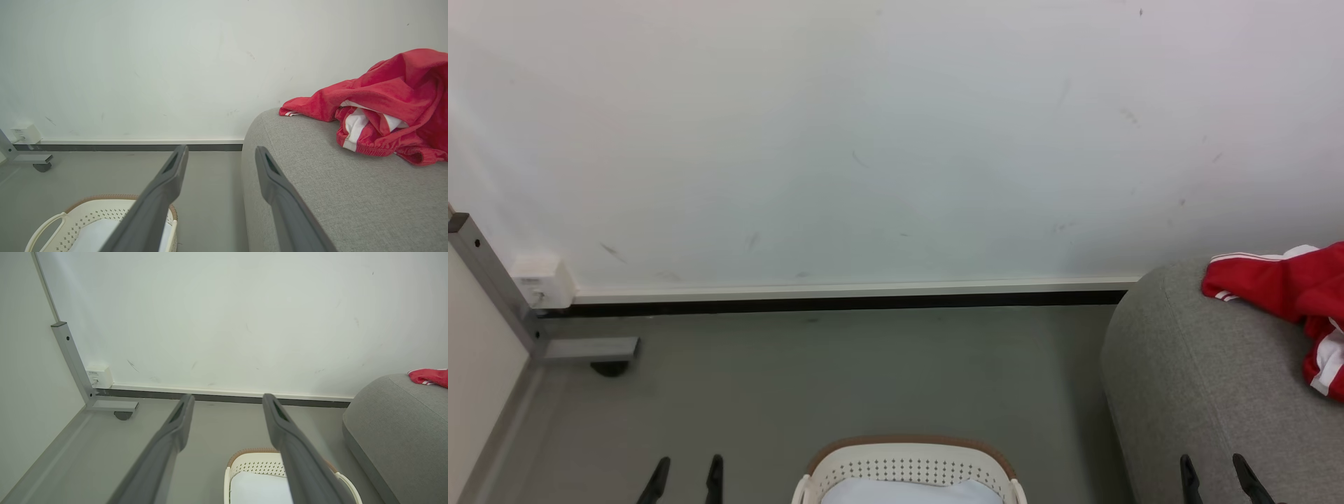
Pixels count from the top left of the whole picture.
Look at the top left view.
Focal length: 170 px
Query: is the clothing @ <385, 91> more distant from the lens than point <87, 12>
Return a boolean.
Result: False
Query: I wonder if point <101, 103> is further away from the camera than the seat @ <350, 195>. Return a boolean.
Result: True
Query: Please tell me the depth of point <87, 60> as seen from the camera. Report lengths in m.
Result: 0.62 m.
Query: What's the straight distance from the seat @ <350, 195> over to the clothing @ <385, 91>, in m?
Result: 0.15 m.
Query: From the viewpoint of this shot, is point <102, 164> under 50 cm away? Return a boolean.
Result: False
